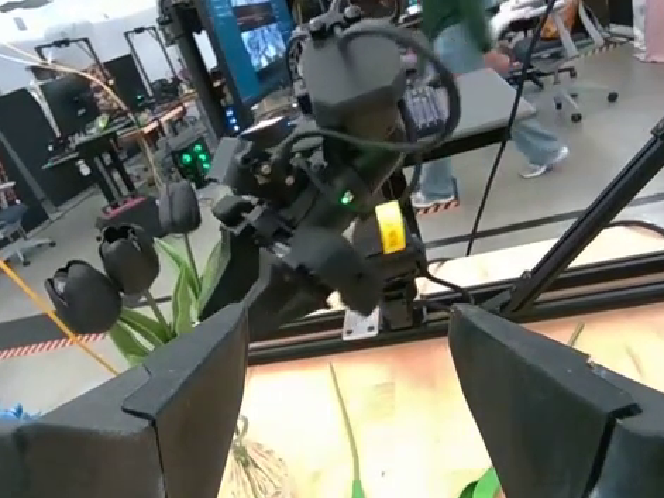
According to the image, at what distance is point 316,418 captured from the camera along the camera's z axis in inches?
22.73

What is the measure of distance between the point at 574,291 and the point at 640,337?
0.326 feet

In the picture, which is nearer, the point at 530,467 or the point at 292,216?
the point at 530,467

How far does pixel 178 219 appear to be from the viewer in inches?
14.69

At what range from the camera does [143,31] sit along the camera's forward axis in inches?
195.51

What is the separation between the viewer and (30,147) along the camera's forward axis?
4.858 metres

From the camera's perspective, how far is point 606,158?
9.489 ft

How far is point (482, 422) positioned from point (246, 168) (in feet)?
0.799

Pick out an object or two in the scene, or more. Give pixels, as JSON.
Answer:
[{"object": "person", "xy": [460, 37]}]

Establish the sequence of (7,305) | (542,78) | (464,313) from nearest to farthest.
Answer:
(464,313) → (7,305) → (542,78)

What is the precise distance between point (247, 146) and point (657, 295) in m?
0.533

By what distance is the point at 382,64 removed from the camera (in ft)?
0.931

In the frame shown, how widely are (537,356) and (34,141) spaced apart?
5.956 meters

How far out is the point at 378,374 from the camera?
2.004 feet

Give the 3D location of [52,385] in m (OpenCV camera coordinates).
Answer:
(-1.581, 0.774, 2.479)

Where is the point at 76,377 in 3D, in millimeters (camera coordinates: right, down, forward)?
(-1438, 723, 2478)

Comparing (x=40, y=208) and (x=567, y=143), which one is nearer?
(x=567, y=143)

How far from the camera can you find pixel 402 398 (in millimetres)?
564
